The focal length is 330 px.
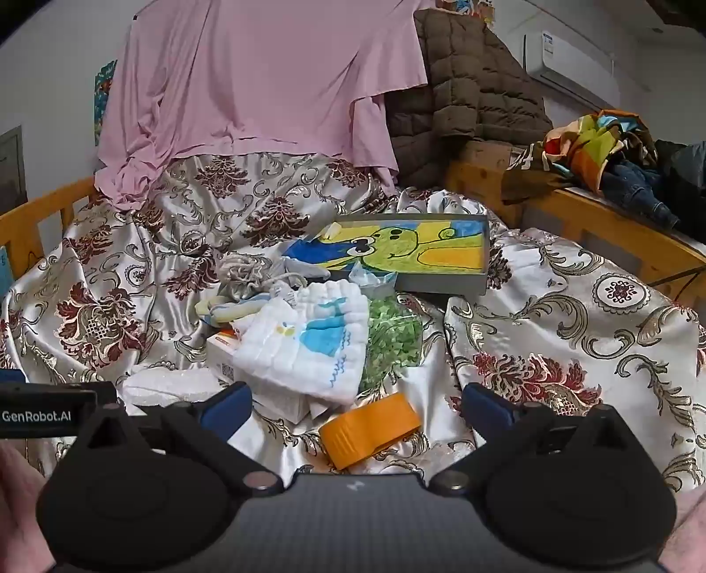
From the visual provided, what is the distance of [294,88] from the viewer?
103.5 centimetres

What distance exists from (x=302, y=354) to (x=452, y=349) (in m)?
0.195

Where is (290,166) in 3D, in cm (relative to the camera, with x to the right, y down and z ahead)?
(-19.4, -40.7, 87.6)

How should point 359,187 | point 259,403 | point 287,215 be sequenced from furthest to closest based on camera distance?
1. point 359,187
2. point 287,215
3. point 259,403

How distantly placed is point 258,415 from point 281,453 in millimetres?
49

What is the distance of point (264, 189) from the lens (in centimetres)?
81.1

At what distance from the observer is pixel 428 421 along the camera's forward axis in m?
0.316

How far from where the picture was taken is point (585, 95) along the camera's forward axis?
4.239ft

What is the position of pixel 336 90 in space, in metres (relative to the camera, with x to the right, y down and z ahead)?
(-0.081, -0.848, 1.080)

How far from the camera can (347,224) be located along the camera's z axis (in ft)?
2.459

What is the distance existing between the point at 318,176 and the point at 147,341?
0.645 meters

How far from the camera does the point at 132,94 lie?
844mm

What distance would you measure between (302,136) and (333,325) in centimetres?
100.7

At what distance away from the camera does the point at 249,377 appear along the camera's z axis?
0.319 metres

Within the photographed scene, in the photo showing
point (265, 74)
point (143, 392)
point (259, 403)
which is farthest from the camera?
point (265, 74)

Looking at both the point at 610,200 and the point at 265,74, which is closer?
the point at 610,200

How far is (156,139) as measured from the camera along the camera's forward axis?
3.054 ft

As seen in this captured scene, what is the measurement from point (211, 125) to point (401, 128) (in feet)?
2.315

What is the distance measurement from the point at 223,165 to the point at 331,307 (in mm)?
751

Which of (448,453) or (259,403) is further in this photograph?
(259,403)

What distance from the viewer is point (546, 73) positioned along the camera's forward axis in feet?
3.888

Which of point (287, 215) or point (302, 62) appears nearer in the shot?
point (287, 215)

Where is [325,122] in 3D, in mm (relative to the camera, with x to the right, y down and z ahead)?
(-122, -711, 1119)
